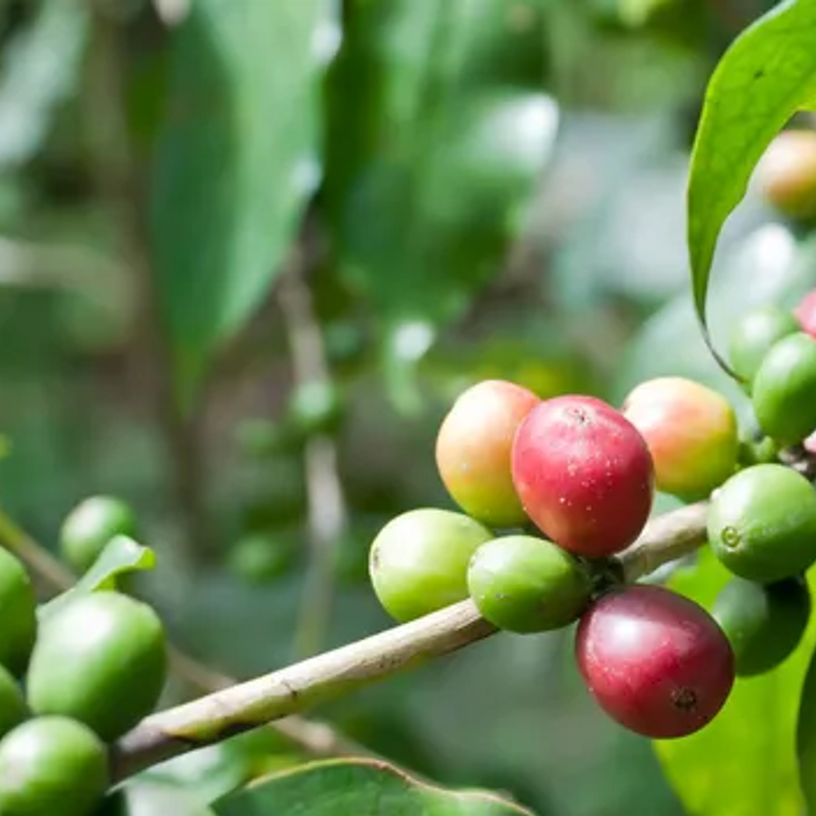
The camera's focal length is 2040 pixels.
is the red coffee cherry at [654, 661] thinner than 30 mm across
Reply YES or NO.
YES
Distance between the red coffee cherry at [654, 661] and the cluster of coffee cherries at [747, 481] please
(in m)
The segment joining the red coffee cherry at [654, 661] and the cluster of coffee cherries at [747, 481] has a length of 0.02 m.
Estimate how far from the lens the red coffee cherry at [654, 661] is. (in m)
The red coffee cherry at [654, 661] sits 0.18 m from the camera.
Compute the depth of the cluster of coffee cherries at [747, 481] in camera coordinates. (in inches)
The camera sees the cluster of coffee cherries at [747, 481] at a depth of 7 in.
